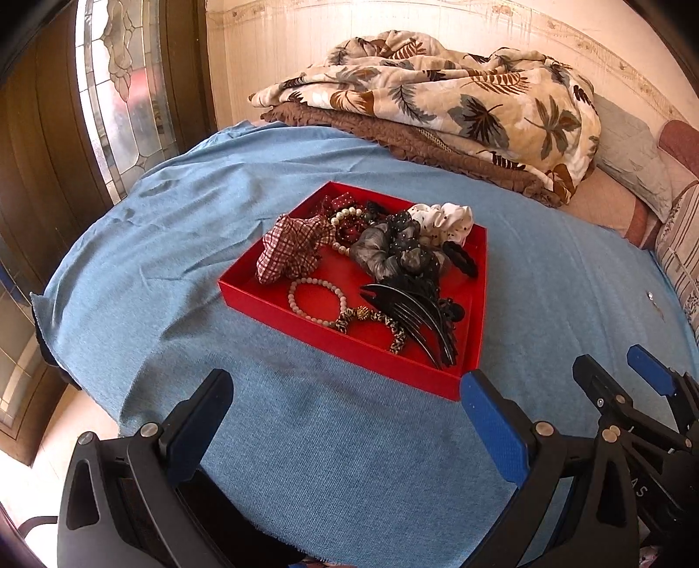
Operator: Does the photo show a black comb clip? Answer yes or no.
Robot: yes
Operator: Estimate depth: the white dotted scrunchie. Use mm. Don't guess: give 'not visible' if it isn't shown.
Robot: about 288 mm
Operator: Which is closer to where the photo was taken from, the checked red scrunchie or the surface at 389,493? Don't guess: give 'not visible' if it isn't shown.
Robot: the surface at 389,493
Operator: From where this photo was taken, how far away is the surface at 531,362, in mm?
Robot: about 227 mm
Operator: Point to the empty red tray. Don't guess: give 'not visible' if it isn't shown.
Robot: not visible
